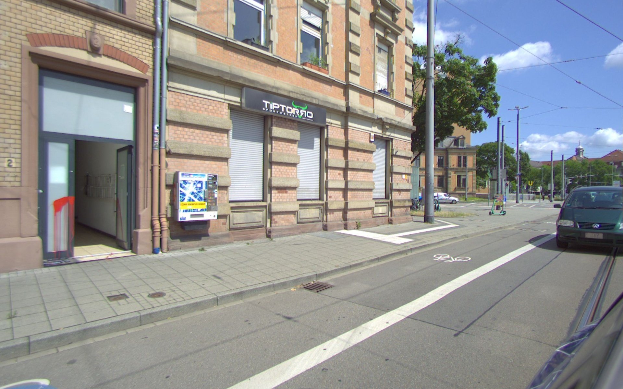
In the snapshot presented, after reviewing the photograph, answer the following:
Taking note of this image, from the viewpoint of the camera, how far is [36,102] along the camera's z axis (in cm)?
550

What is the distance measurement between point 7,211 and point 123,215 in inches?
80.0

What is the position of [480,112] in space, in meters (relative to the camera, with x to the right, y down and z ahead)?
(10.49, -4.58, 19.50)

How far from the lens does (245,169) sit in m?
8.67

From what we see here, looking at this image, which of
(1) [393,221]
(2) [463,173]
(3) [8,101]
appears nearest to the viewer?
(3) [8,101]

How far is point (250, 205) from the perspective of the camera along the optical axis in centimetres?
855

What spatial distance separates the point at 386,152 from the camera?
13204 mm

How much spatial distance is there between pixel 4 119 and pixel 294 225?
6.59 meters

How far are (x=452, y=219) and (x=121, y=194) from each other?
13.7 metres

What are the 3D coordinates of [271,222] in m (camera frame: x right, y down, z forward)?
(-1.00, 0.86, 9.00)

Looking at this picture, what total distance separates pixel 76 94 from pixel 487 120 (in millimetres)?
20881

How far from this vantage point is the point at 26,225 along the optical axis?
17.6 ft

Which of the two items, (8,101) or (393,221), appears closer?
(8,101)

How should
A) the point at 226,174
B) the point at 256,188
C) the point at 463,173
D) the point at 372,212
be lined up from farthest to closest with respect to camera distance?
the point at 463,173 → the point at 372,212 → the point at 256,188 → the point at 226,174

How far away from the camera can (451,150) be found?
70440 millimetres

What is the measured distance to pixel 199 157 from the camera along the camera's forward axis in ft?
24.6

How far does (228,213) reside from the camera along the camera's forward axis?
312 inches

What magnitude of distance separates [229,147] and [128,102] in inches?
96.3

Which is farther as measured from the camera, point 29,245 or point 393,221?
point 393,221

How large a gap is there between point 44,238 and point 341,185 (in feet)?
25.8

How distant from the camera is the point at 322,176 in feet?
34.9

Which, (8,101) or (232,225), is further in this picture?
(232,225)

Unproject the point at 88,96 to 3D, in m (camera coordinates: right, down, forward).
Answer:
(-4.22, -1.74, 6.20)
